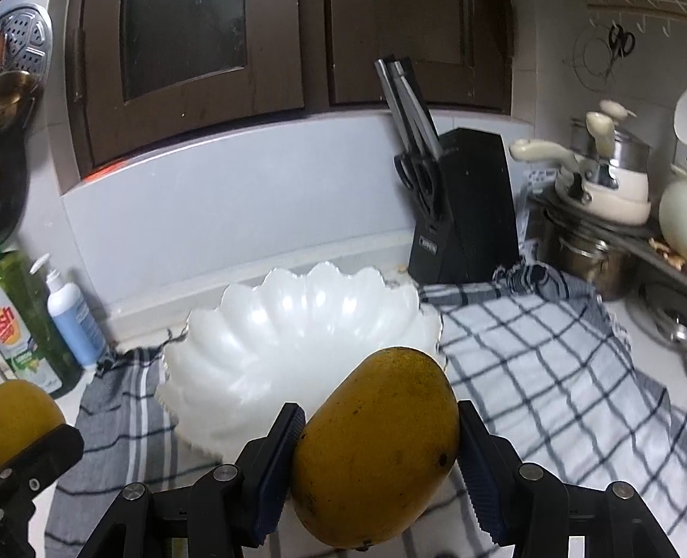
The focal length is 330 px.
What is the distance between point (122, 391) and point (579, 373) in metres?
0.567

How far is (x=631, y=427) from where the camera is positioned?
0.219 metres

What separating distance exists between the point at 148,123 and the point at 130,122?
3.2 cm

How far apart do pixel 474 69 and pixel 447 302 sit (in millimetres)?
437

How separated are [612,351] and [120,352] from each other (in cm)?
69.1

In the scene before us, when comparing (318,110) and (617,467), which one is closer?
(617,467)

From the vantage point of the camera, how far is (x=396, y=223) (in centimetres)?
52.3

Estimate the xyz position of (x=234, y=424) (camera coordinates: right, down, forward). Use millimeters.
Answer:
(-109, 138, 288)

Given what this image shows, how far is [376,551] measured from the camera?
18.2 centimetres

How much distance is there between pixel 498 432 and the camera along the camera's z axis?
0.852ft

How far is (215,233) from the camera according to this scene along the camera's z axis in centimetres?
44.3

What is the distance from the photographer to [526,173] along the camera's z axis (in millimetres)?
467

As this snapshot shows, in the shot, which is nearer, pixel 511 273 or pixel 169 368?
pixel 169 368

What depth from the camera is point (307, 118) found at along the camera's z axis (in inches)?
16.96

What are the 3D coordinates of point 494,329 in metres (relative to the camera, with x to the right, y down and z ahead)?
(0.192, 0.061, 0.386)

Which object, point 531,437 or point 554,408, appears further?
point 554,408

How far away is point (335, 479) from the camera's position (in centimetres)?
7.4

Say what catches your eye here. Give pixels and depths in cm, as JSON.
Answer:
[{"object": "mango", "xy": [376, 449], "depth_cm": 7.8}]
